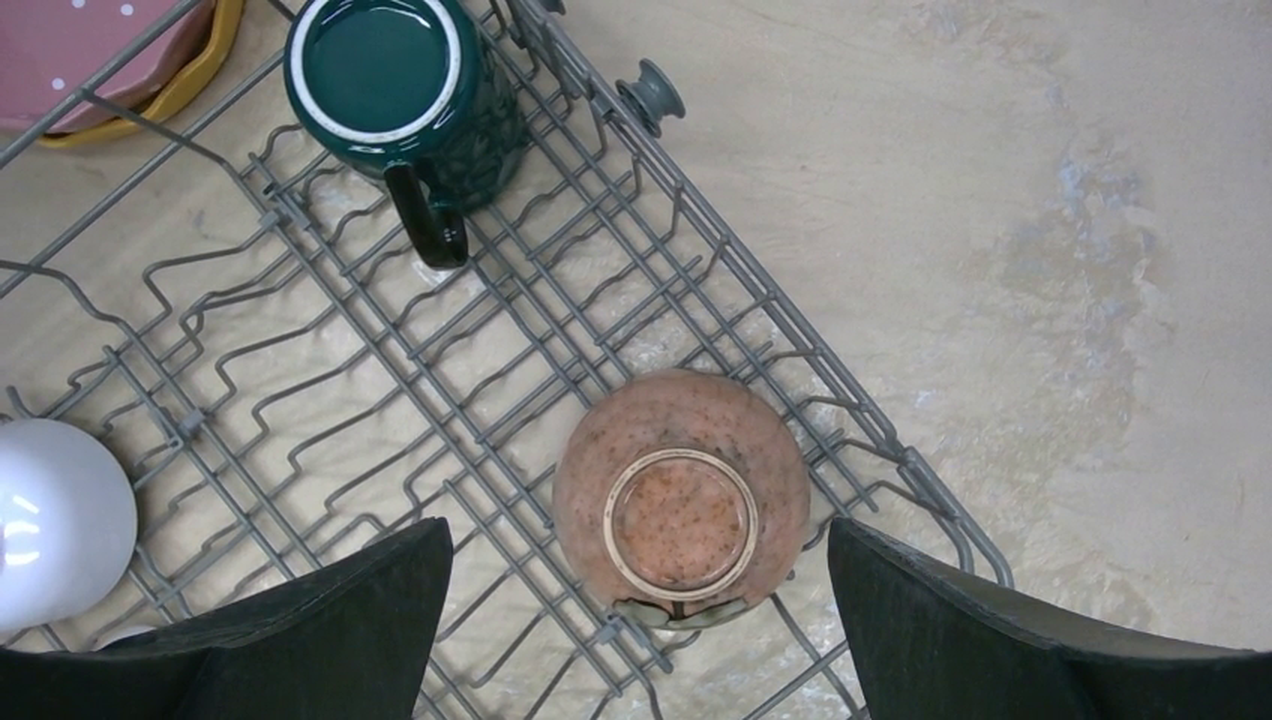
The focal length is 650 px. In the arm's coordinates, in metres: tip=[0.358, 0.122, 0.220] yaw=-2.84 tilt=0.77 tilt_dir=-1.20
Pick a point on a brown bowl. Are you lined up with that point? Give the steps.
Brown bowl: pixel (681, 471)
Spot straight below the gripper: (658, 463)
Gap right in the picture ~ 0.010 m
Gap up in the picture ~ -0.004 m
Picture right, in the arm's axes = (cos(yaw), sin(yaw)) = (cos(-2.84), sin(-2.84)) = (-0.955, -0.297)
Picture up, in the arm's axes = (-sin(yaw), cos(yaw)) = (0.297, -0.955)
Move = gap right * picture right + gap up * picture up = 0.010 * (-0.955, -0.297) + (-0.004) * (0.297, -0.955) = (-0.011, 0.001) m
Goal = tip + move = (0.358, 0.122) + (-0.011, 0.001) = (0.347, 0.123) m
Distance to move = sqrt((-0.011)**2 + 0.001**2) = 0.011 m
Lined up (within 0.02 m)? 0.011 < 0.02, so yes
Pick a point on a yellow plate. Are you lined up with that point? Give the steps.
Yellow plate: pixel (192, 78)
Spot straight below the gripper: (658, 463)
Gap right in the picture ~ -0.247 m
Gap up in the picture ~ 0.197 m
Picture right, in the arm's axes = (cos(yaw), sin(yaw)) = (cos(-2.84), sin(-2.84)) = (-0.955, -0.297)
Picture up, in the arm's axes = (-sin(yaw), cos(yaw)) = (0.297, -0.955)
Move = gap right * picture right + gap up * picture up = -0.247 * (-0.955, -0.297) + 0.197 * (0.297, -0.955) = (0.294, -0.115) m
Goal = tip + move = (0.358, 0.122) + (0.294, -0.115) = (0.652, 0.007) m
Distance to move = sqrt(0.294**2 + (-0.115)**2) = 0.316 m
Lined up (within 0.02 m)? 0.316 >= 0.02, so no
